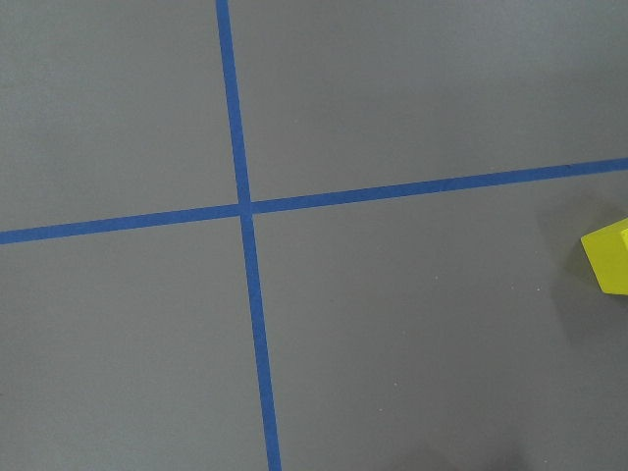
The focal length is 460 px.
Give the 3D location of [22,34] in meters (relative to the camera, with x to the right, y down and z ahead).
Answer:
(-0.241, -0.168, 0.373)

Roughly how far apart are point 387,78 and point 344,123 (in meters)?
0.05

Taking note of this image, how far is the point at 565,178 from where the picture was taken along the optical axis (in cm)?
37.4

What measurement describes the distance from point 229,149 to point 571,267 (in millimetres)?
295

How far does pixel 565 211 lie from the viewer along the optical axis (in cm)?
37.2

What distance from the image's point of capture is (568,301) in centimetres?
36.9

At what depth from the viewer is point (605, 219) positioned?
1.222 ft

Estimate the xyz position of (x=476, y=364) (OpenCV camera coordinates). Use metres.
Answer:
(0.130, 0.102, 0.366)

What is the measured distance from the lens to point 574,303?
0.37 metres

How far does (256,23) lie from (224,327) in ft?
0.82

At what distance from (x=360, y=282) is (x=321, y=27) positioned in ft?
0.70

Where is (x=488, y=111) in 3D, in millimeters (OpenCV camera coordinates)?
(144, -104, 376)

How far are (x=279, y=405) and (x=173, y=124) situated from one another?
24.3 cm

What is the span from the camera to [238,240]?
1.207 ft

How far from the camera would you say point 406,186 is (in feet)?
1.22

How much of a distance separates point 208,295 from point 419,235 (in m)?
0.18

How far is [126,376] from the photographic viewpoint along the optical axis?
36.2cm

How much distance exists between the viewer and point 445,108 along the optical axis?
37.5 centimetres
